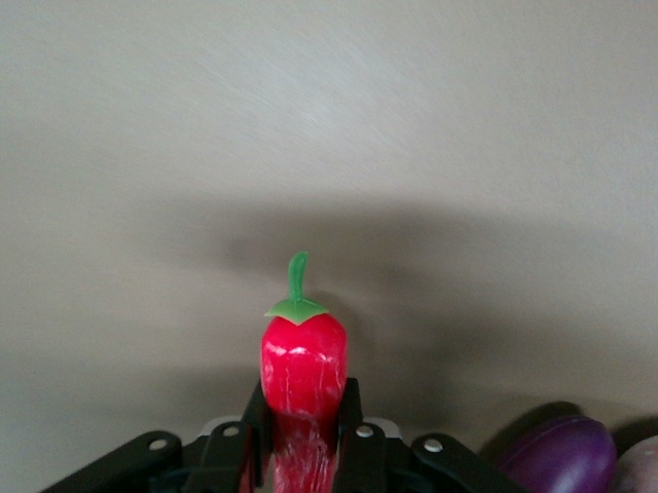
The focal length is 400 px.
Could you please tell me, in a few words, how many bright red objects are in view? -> Just one.
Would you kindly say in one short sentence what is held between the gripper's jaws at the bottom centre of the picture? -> It is a toy chili pepper.
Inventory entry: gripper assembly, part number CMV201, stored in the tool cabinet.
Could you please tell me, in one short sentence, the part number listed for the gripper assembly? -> The part number is CMV201.
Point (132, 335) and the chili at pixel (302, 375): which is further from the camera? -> point (132, 335)
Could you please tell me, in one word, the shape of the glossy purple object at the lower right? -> Oval
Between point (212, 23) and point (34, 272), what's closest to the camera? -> point (212, 23)
